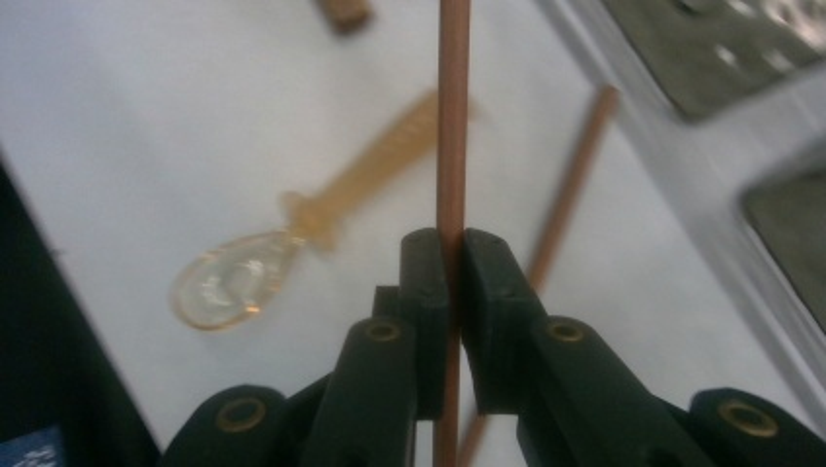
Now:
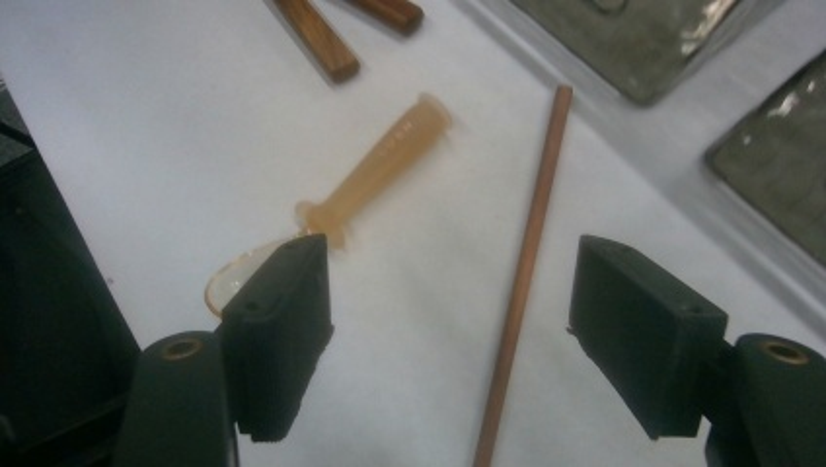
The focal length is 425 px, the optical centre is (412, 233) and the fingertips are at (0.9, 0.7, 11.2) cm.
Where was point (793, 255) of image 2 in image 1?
[800, 318]
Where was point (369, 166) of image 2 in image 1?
[372, 160]
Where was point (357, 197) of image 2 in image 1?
[354, 192]
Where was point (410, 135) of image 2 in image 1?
[423, 129]
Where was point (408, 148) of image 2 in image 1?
[418, 143]
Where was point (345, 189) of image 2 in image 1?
[342, 183]
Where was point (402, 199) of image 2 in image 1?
[404, 197]
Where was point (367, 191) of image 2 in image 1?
[365, 187]
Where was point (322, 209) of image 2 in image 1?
[313, 202]
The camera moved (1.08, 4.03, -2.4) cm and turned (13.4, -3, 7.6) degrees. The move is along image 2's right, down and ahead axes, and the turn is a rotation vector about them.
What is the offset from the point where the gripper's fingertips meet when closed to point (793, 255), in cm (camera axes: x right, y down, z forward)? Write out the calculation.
In image 1: (800, 318)
Lens distortion: small
Corrected for the turn = (800, 318) rotated by (-13.4, 3, -7.6) degrees = (887, 374)
Disparity in y = 374 - 255 = 119 px
Pixels from centre = 374 - 233 = 141 px
Depth = (focal length × move down - pixels from centre × move ahead) / disparity = (425 × 4.03 - 141 × (-2.4)) / 119 = (1712.75 - (-338.4)) / 119 = 2051.15 / 119 = 17.2 cm
Right of the camera ≈ 15.6 cm
Down from the camera ≈ 0.9 cm
Offset = (right, down, depth) - fingertips = (15.6, 0.9, 17.2) - (0.9, 0.7, 11.2) = (14.7, 0.2, 6.0) cm
Would closing now pinch that exact spot? no
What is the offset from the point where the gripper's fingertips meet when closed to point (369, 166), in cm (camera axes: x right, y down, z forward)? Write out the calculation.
In image 1: (372, 160)
Lens distortion: small
Corrected for the turn = (372, 160) rotated by (-13.4, 3, -7.6) degrees = (392, 264)
Disparity in y = 264 - 166 = 98 px
Pixels from centre = 264 - 233 = 31 px
Depth = (focal length × move down - pixels from centre × move ahead) / disparity = (425 × 4.03 - 31 × (-2.4)) / 98 = (1712.75 - (-74.4)) / 98 = 1787.15 / 98 = 18.2 cm
Right of the camera = (x - centre x) × depth / focal length = (369 - 412) × 18.2 / 425 = -1.8 cm
Down from the camera = (y - centre y) × depth / focal length = (166 - 233) × 18.2 / 425 = -2.9 cm
Offset = (right, down, depth) - fingertips = (-1.8, -2.9, 18.2) - (0.9, 0.7, 11.2) = (-2.7, -3.6, 7.0) cm
Would closing now pinch that exact spot? no
